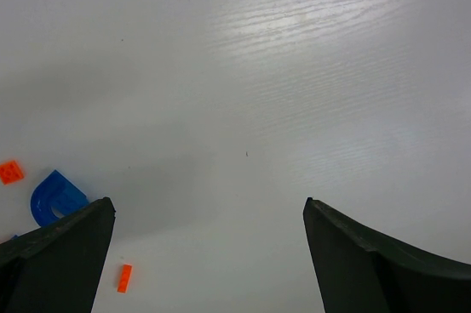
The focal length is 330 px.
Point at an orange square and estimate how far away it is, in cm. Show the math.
Position in the image: (9, 173)
Opposite edges: (4, 162), (14, 181)
Size in pixels = √((14 - 4)² + (181 - 162)²) = 21 px
Real size ≈ 1.7 cm
Depth = focal length · real size / size in pixels = 330 · 1.7 / 21 = 26.7 cm
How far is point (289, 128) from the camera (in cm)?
28.4
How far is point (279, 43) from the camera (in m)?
0.262
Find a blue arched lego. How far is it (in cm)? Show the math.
Position in the image: (57, 194)
Opposite edges: (31, 208), (74, 186)
Size in pixels = √((74 - 31)² + (208 - 186)²) = 48 px
Real size ≈ 3.8 cm
Depth = focal length · real size / size in pixels = 330 · 3.8 / 48 = 26.1 cm
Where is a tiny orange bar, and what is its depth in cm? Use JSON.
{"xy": [127, 269], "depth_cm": 30.2}
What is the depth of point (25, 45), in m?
0.239
